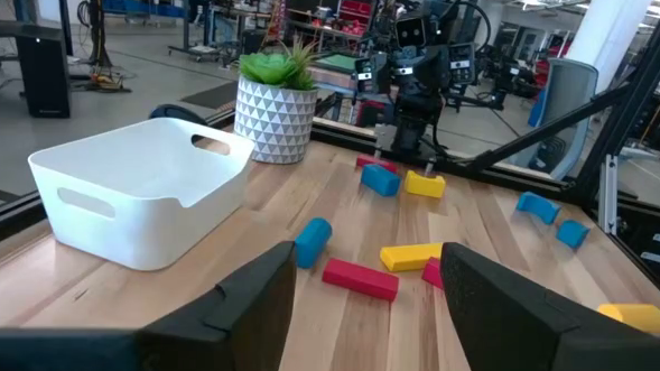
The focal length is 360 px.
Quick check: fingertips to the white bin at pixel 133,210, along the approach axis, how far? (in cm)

17.9 centimeters.

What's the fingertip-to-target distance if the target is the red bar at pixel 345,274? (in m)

Looks like 0.264 meters.

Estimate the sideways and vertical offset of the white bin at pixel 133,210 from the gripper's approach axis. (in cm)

The in-plane displacement from the gripper axis to the white bin at pixel 133,210 amounts to 18.2 centimeters to the left and 5.6 centimeters down.

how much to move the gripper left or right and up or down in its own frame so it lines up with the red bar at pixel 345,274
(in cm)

To line the gripper up with the red bar at pixel 345,274 in its own frame, it should move 0.7 centimeters to the left and 14.3 centimeters down.

